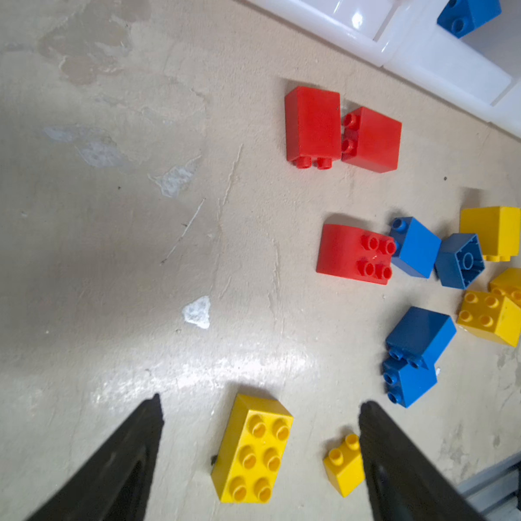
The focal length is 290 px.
Query: If columns are counted from the image's left edge, is the red studded plastic brick at (x=355, y=252)'s column number minus the blue brick at (x=459, y=263)'s positive or negative?
Result: negative
Query: Copying the photo's arrangement of the yellow lego at (x=260, y=424) and the red studded plastic brick at (x=355, y=252) onto a shelf, which side would the red studded plastic brick at (x=355, y=252) occupy, right or left?
Result: right
Query: If the yellow lego at (x=260, y=424) rolls and bumps the blue brick at (x=459, y=263), does the blue brick at (x=459, y=263) get pushed right or left as the camera sees it?
Result: right
